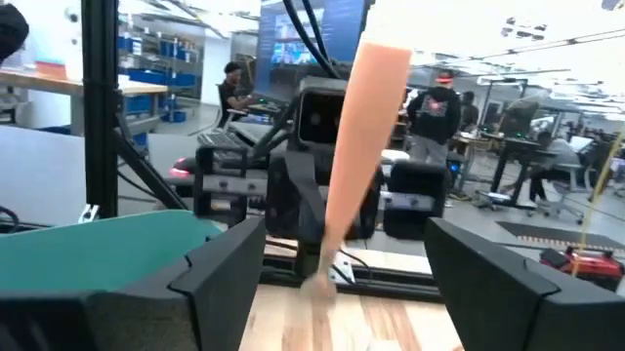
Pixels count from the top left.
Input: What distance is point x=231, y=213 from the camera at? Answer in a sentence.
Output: It's 23 centimeters away.
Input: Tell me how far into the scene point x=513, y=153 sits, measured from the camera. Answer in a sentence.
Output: It's roughly 402 centimeters from the lens.
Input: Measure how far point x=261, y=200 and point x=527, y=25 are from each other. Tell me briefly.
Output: approx 520 centimeters
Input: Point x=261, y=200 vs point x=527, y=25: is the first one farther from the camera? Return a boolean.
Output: false
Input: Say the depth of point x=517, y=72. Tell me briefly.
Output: Estimated at 434 centimeters.
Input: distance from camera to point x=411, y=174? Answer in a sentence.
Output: The depth is 24 centimeters.
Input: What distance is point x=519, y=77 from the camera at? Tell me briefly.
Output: About 435 centimeters from the camera.
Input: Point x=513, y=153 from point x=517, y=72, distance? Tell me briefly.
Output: Estimated: 121 centimeters.
